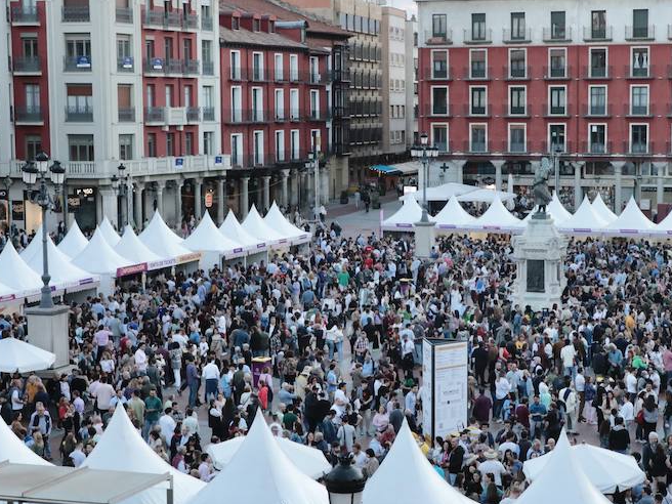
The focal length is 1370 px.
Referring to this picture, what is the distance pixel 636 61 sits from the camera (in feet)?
226

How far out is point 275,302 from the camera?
32.6 m

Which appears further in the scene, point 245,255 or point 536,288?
point 245,255

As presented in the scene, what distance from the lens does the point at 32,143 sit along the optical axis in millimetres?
58111

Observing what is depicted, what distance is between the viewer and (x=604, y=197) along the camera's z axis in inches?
2744

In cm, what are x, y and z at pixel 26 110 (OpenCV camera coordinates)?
(-1277, -587, 5794)

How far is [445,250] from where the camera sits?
44.4 metres

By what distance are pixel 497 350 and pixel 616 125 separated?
4529 centimetres

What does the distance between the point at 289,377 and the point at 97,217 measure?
1369 inches

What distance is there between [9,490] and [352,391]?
487 inches

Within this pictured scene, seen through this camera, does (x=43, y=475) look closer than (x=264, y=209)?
Yes

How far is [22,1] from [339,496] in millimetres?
51564

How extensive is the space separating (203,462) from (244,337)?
9.43 metres

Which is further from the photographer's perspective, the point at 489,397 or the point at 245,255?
the point at 245,255

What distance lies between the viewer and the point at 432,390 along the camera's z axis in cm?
2034

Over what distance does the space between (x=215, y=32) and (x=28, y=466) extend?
169 ft

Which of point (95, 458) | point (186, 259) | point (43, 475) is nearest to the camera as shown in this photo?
point (43, 475)

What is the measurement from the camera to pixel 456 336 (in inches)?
1018

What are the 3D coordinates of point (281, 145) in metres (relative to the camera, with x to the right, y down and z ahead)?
(-2.83, -5.53, 72.02)

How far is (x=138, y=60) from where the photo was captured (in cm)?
5844

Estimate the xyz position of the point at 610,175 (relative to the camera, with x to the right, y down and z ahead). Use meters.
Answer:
(14.06, -3.92, 69.62)

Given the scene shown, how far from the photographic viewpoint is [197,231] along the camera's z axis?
40347mm

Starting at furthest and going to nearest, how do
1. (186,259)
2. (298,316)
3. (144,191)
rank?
(144,191)
(186,259)
(298,316)
